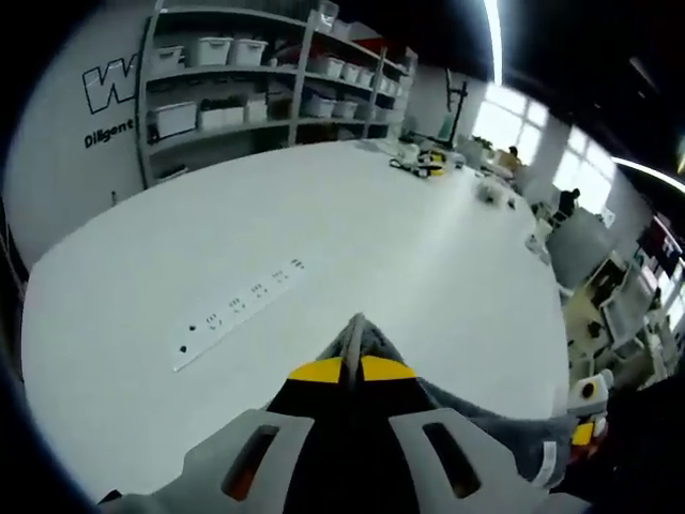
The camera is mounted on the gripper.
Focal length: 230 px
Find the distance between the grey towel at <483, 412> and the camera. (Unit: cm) 21.0 cm from the camera.
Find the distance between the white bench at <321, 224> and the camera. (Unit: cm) 48.0 cm from the camera.
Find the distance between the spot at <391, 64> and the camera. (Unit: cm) 260.7 cm from the camera.
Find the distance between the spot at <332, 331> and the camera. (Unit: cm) 28.8 cm from the camera.
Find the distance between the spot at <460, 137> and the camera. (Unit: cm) 234.6 cm from the camera.
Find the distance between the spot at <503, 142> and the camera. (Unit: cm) 378.1 cm from the camera.
